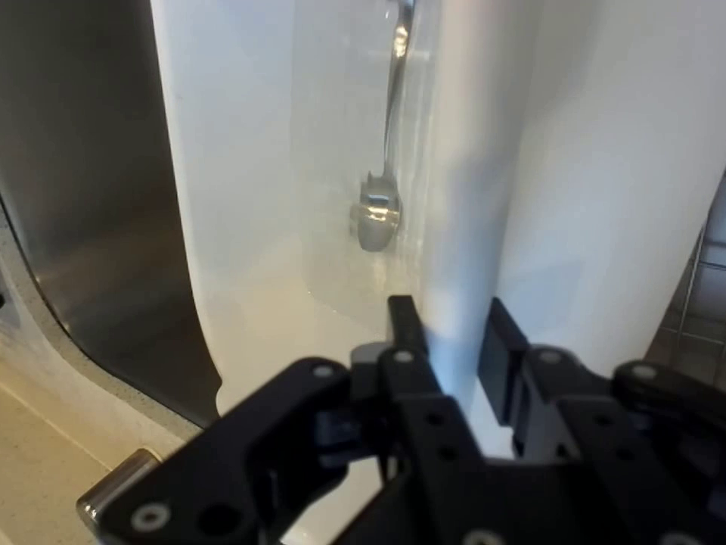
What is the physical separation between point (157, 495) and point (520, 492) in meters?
0.057

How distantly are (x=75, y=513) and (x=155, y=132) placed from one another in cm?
40.1

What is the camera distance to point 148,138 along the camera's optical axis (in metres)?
0.605

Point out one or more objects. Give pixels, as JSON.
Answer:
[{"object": "metal utensil", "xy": [378, 216]}]

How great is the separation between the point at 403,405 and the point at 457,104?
0.233 ft

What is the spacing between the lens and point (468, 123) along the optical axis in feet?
0.427

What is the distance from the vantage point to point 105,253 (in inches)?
23.10

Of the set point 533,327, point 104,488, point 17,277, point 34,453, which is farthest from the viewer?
point 34,453

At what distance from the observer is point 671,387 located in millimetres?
117

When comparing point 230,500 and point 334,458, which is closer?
point 230,500

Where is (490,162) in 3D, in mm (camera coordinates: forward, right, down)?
(133, 30, -26)

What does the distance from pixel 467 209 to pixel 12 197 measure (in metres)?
0.516

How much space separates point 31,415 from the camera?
0.656 metres

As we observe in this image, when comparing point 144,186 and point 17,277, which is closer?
point 17,277

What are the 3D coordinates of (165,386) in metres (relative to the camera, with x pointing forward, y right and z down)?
(0.492, -0.177, 0.102)

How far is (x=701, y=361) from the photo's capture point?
381mm

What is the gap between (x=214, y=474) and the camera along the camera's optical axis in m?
0.088

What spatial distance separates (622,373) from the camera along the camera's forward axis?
12.2 centimetres
